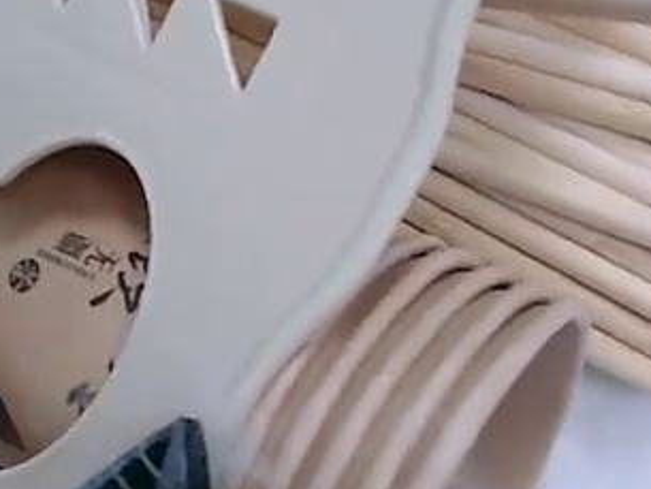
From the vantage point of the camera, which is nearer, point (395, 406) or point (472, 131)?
point (395, 406)

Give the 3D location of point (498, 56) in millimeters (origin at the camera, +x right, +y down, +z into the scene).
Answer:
(33, -36, 195)

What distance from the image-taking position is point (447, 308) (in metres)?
0.127

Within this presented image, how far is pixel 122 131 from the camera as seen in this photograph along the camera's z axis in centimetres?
14.5

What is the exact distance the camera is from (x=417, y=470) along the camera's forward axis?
4.52 inches

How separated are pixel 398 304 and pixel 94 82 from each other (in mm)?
59

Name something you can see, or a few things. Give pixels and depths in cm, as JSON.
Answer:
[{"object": "tipped basket", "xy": [20, 82], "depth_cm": 15.3}]

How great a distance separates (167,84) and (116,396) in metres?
0.046

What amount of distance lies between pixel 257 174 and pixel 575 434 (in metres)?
0.092

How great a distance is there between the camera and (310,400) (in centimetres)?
12.4

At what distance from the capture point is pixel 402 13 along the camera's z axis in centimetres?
13.0

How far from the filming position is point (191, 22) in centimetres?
14.3

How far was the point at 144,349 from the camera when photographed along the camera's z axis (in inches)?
5.46

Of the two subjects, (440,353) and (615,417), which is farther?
(615,417)

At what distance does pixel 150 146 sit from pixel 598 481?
0.107 m

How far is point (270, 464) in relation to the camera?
0.404 feet

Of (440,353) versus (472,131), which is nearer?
(440,353)

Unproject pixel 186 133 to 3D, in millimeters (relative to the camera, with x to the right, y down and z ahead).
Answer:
(-20, -16, 140)
